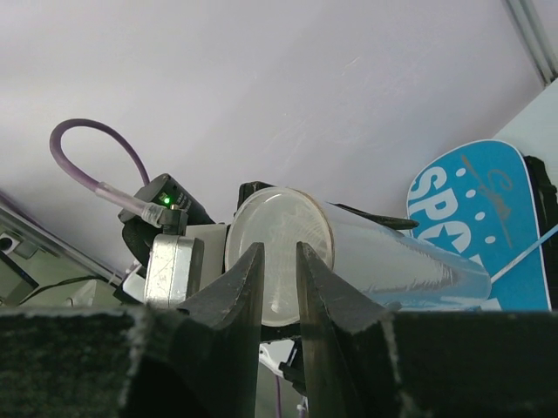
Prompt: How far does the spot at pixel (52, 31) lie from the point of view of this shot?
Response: approx. 573 mm

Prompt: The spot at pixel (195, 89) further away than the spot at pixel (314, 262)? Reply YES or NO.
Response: YES

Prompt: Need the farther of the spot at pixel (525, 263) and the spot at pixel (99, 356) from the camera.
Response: the spot at pixel (525, 263)

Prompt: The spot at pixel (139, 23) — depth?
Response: approx. 594 mm

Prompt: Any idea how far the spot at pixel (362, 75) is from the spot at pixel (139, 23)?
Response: approx. 435 mm

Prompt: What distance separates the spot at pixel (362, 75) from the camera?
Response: approx. 708 mm

